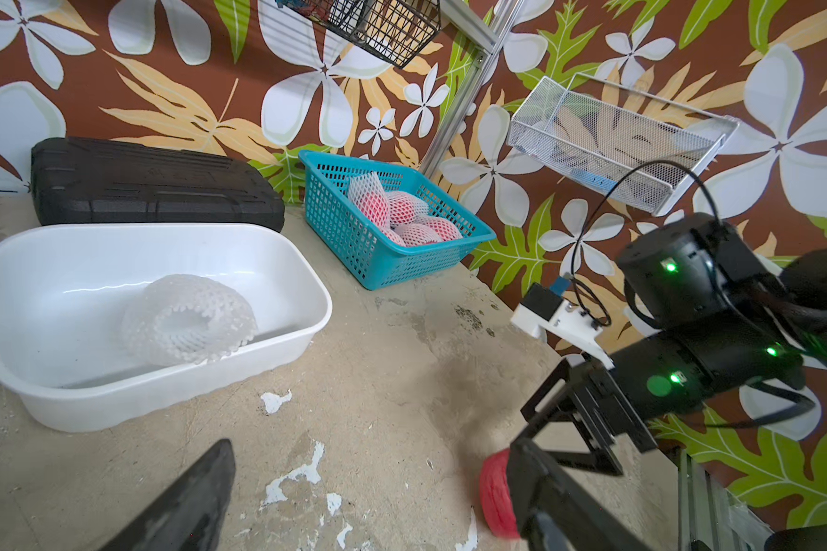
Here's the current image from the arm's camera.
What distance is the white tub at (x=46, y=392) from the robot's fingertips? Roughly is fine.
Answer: I'd put it at 20 cm.
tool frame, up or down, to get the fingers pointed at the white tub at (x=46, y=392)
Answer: It's down.
